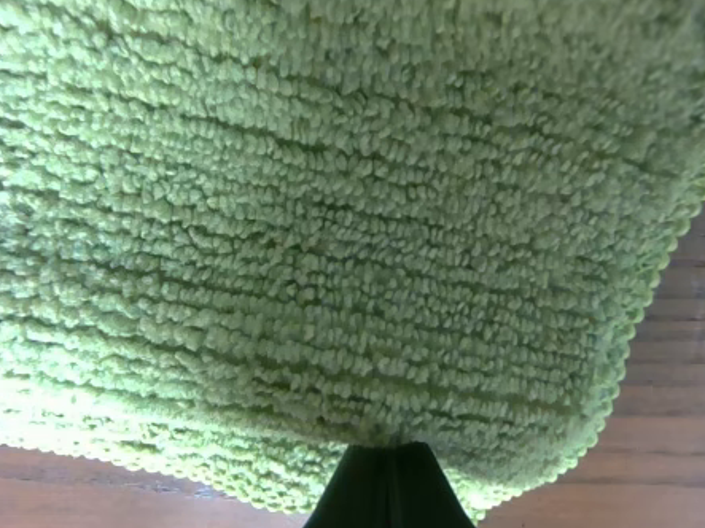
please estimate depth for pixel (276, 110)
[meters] 0.067m
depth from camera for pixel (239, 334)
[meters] 0.080m
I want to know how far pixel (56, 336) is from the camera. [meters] 0.081m
